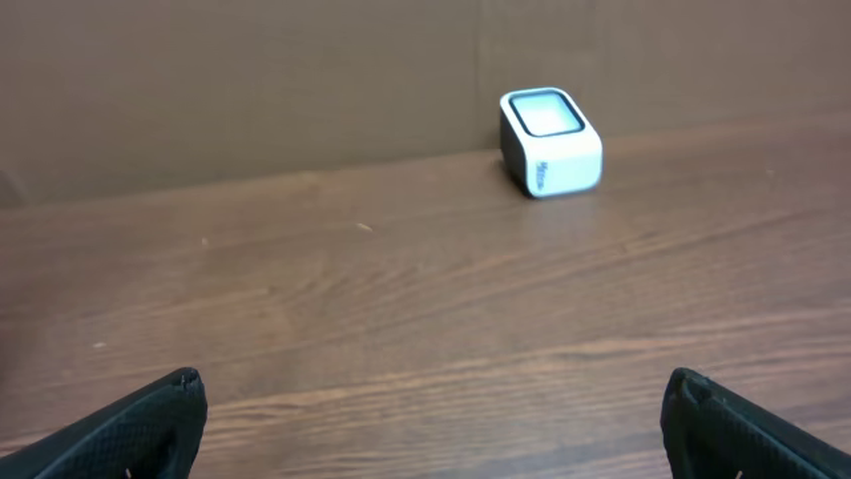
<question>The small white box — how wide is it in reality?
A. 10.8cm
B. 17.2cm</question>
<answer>A. 10.8cm</answer>
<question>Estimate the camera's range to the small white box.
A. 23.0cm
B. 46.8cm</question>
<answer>B. 46.8cm</answer>
